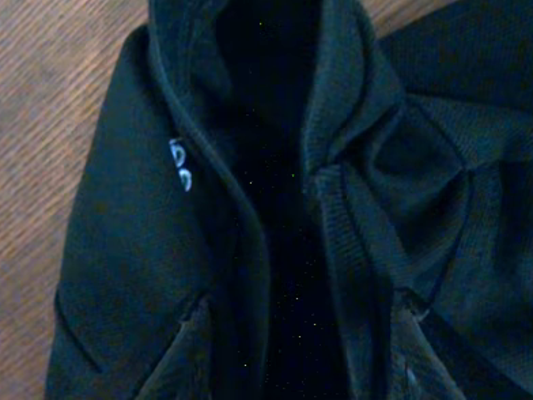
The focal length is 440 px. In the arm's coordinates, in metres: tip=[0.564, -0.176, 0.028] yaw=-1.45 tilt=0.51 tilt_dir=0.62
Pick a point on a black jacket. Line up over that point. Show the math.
Black jacket: pixel (409, 215)
Where the gripper would land: (318, 287)
Offset right in the picture ≈ 0.021 m
Offset up in the picture ≈ 0.019 m
Picture right, in the arm's axes = (cos(yaw), sin(yaw)) = (cos(-1.45), sin(-1.45)) = (0.121, -0.993)
Picture up, in the arm's axes = (-sin(yaw), cos(yaw)) = (0.993, 0.121)
Move = offset right · picture right + offset up · picture up = 0.021 · (0.121, -0.993) + 0.019 · (0.993, 0.121) = (0.021, -0.019) m
Goal = tip + move = (0.564, -0.176) + (0.021, -0.019) = (0.585, -0.195) m
Length of the move = √(0.021² + (-0.019)²) = 0.028 m
Lined up already (within 0.02 m)? 0.028 ≥ 0.02, so no
